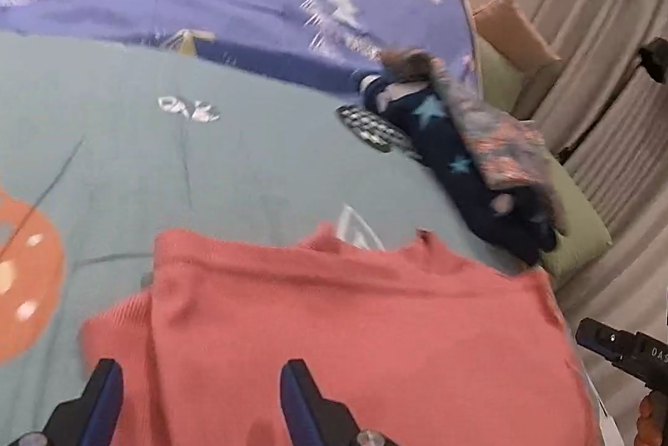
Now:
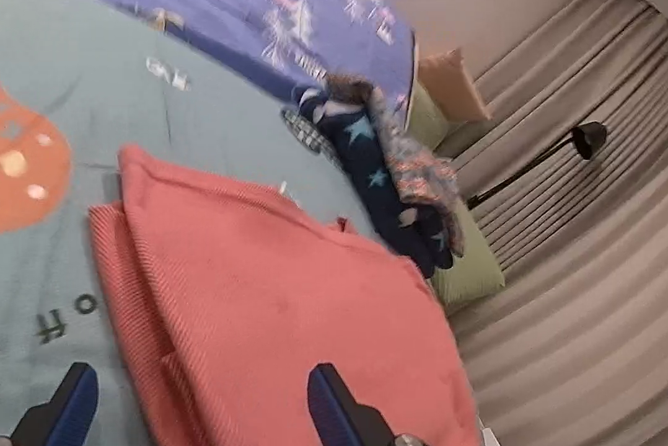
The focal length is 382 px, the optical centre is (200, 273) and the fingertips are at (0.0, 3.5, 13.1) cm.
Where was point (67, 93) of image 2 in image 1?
[64, 169]
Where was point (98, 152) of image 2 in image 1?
[98, 238]
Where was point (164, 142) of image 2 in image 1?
[182, 200]
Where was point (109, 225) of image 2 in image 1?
[107, 337]
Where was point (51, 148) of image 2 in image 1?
[42, 249]
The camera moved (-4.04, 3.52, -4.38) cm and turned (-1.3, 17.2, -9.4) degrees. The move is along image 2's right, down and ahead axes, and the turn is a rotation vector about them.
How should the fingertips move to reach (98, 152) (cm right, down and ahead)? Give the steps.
Match in image 1: (98, 238)
Lens distortion: small
With the camera's turn undone = (98, 238) rotated by (1.3, -17.2, 9.4) degrees = (-31, 195)
Shift in x = -31 − 98 = -129 px
Pixels from centre = -31 − 200 = -231 px
Depth = (focal length × move right − pixels from centre × move ahead) / shift = (382 × (-4.04) − (-231) × (-4.38)) / (-129) = (-1543.28 − 1011.78) / (-129) = -2555.06 / (-129) = 19.8 cm
Right of the camera ≈ -5.6 cm
Down from the camera ≈ -6.7 cm
Offset = (right, down, depth) − fingertips = (-5.6, -6.7, 19.8) − (0.0, 3.5, 13.1) = (-5.6, -10.2, 6.7) cm
If I closed now, would that point be between the fingertips? no
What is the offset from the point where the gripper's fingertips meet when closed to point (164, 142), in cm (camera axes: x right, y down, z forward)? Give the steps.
Match in image 1: (182, 200)
Lens distortion: small
With the camera's turn undone = (182, 200) rotated by (1.3, -17.2, 9.4) degrees = (76, 175)
Shift in x = 76 − 164 = -88 px
Pixels from centre = 76 − 200 = -124 px
Depth = (focal length × move right − pixels from centre × move ahead) / shift = (382 × (-4.04) − (-124) × (-4.38)) / (-88) = (-1543.28 − 543.12) / (-88) = -2086.4 / (-88) = 23.7 cm
Right of the camera ≈ -2.3 cm
Down from the camera ≈ -8.5 cm
Offset = (right, down, depth) − fingertips = (-2.3, -8.5, 23.7) − (0.0, 3.5, 13.1) = (-2.3, -12.0, 10.6) cm
If I closed now, would that point be between the fingertips? no
